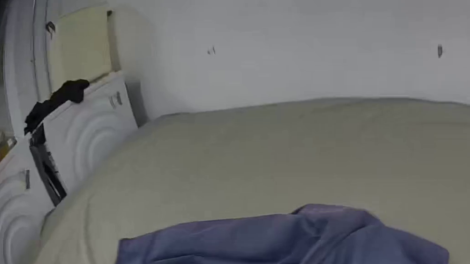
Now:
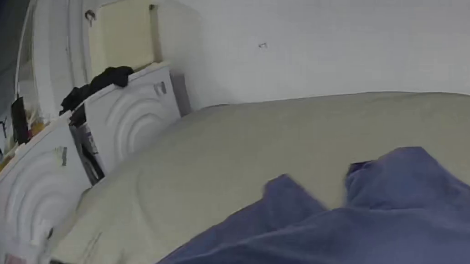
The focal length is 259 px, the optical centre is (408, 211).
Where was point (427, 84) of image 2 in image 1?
[378, 89]
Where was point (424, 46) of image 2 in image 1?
[373, 48]
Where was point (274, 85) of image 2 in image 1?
[224, 94]
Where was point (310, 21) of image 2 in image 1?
[257, 25]
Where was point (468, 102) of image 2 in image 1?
[416, 110]
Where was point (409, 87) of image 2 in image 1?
[358, 92]
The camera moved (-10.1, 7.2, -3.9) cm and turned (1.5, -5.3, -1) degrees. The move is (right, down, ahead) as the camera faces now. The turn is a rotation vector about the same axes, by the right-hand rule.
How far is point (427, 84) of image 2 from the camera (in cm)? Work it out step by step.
In image 1: (378, 89)
Lens distortion: too large to triangulate
Depth by eye ≈ 98.0 cm
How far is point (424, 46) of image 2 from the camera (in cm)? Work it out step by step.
In image 1: (373, 48)
Lens distortion: too large to triangulate
Depth by eye ≈ 88.4 cm
